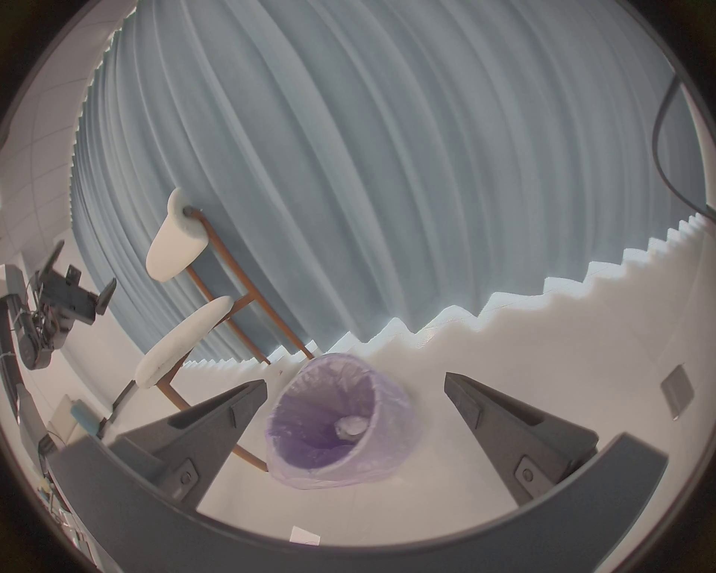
Tell me the distance between the camera and the spot at (255, 278). Tell me briefly.
Answer: 65.4 centimetres from the camera.
Distance of the spot at (402, 259) from the lens? Tell me briefly.
Answer: 55.1 centimetres or so.
How far into the scene is the spot at (358, 459), counting from the camera? Tell me briefly.
Answer: 21.0 centimetres from the camera.
Tell me which of the spot at (316, 193) and the spot at (509, 141) sits nearer to the lens. Tell me briefly.
Answer: The spot at (509, 141) is closest.
How far is the spot at (256, 453) from me, looking through this camera? Tell me briefly.
Answer: Close to 49.9 centimetres.
